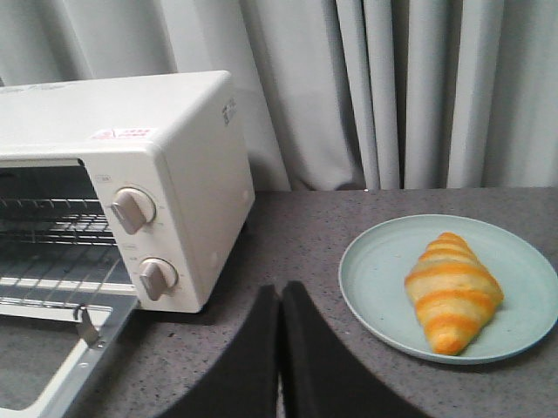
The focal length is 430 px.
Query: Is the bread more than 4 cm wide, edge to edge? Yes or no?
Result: yes
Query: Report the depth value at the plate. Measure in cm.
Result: I'd say 47.2 cm.
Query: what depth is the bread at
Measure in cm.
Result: It's roughly 37.0 cm from the lens.
